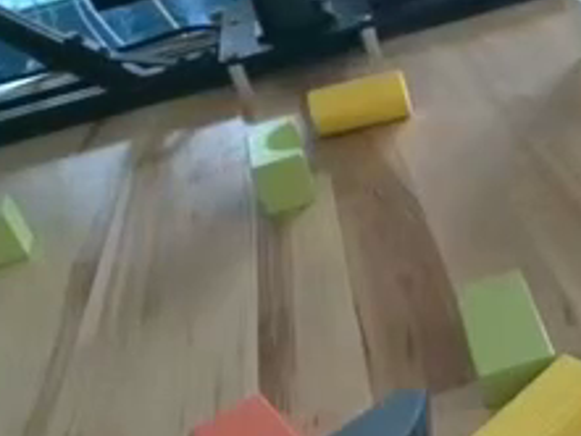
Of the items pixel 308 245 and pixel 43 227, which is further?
pixel 43 227

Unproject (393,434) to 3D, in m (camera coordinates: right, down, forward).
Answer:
(0.011, 0.023, 0.088)

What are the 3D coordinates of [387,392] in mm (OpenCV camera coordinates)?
(38, 68, 331)

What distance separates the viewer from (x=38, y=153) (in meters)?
0.722

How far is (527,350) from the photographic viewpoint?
0.299 m

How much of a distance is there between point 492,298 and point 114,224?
0.937 ft

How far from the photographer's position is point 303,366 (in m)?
0.364

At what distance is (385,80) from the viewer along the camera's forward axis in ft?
1.847

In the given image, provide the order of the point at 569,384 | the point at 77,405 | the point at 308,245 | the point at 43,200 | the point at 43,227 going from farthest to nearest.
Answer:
the point at 43,200, the point at 43,227, the point at 308,245, the point at 77,405, the point at 569,384

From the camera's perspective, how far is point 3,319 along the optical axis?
0.491 m

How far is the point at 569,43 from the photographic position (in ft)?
1.969

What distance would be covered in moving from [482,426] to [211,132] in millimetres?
415

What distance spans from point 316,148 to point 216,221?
90mm

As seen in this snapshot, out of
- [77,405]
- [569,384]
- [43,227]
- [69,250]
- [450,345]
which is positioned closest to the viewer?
[569,384]

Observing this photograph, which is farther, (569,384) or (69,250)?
(69,250)

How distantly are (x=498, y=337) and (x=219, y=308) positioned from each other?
0.521 feet

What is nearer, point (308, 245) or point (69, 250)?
point (308, 245)

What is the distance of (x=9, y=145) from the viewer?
76.3 cm

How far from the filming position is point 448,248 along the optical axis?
40.7 cm

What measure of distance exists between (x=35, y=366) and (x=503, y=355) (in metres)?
0.234

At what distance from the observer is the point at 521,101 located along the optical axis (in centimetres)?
53.5

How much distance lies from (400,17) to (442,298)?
40.5 cm

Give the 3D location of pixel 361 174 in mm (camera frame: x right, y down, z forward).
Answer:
(44, -25, 512)
